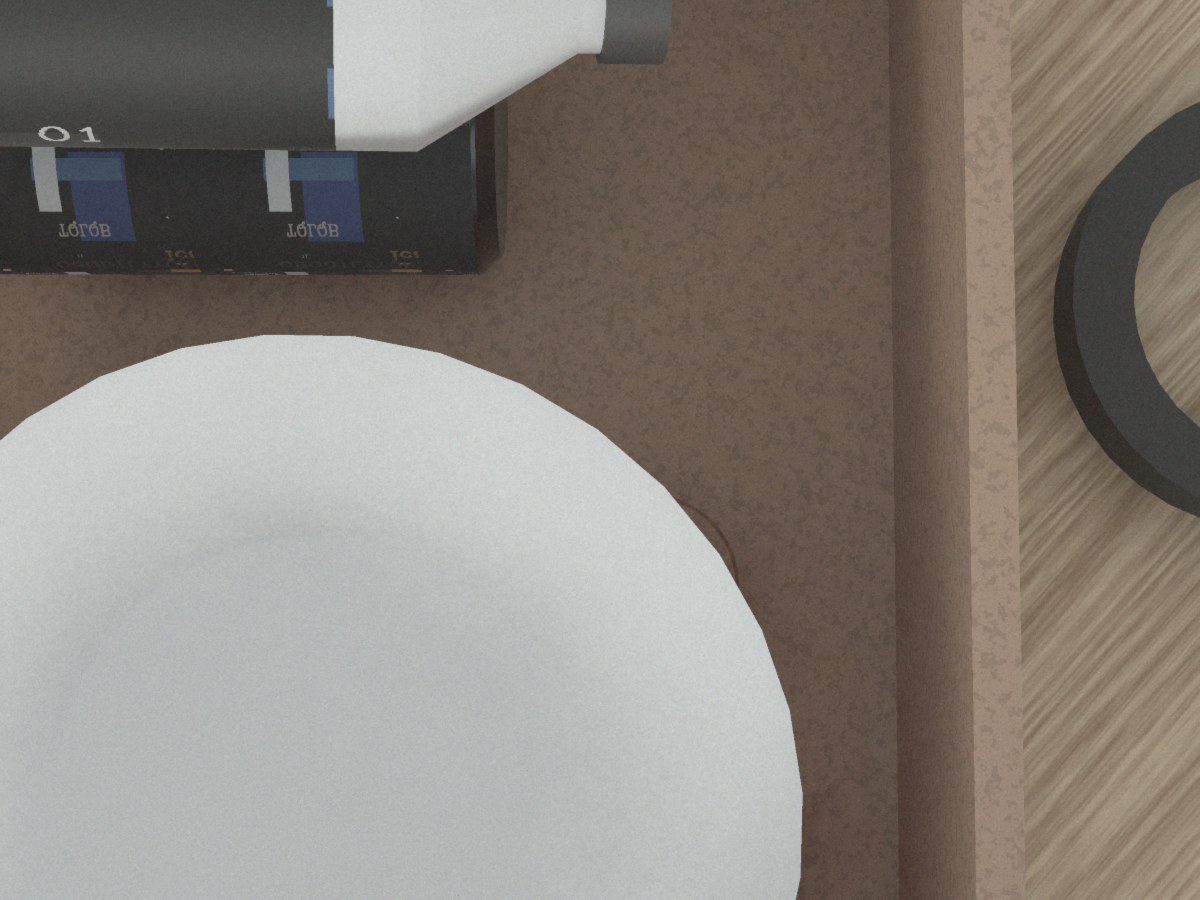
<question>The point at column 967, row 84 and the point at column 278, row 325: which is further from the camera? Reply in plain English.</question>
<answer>Probably the point at column 278, row 325.</answer>
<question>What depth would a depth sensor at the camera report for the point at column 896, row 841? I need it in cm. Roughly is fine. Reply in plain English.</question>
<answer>Approximately 53 cm.</answer>
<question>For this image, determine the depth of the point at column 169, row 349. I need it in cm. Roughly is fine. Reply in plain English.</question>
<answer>Somewhere near 54 cm.</answer>
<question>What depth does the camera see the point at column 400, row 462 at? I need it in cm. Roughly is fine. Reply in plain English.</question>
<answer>43 cm from the camera.</answer>
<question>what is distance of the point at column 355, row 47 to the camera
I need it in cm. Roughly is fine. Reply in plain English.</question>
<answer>The depth is 42 cm.</answer>
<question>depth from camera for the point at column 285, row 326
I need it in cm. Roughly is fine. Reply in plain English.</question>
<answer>54 cm from the camera.</answer>
